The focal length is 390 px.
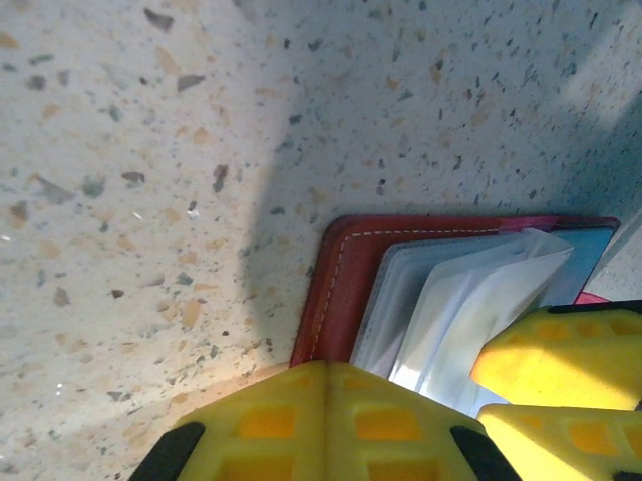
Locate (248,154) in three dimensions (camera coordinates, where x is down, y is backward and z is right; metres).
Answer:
(-0.013, -0.061, -0.011)

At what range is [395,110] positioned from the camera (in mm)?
74

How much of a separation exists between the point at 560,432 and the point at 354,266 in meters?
0.079

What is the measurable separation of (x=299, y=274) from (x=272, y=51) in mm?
41

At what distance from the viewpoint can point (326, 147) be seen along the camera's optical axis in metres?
0.068

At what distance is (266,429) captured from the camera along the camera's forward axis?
2.75 inches

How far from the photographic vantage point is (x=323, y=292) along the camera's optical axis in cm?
8.1

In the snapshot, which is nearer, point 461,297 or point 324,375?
point 324,375

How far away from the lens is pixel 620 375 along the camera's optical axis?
0.131m

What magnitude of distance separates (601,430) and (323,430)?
89 mm

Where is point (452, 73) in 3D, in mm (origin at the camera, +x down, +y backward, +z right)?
(-34, -78, 27)

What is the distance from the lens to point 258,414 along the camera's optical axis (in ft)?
0.229

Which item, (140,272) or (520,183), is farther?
(520,183)

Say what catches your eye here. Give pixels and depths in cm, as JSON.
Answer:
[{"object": "card holder", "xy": [336, 291], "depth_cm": 8.3}]

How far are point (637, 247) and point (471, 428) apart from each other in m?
0.247

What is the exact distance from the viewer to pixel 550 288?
15.5cm

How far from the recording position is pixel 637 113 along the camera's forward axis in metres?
0.143

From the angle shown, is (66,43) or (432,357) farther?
(432,357)
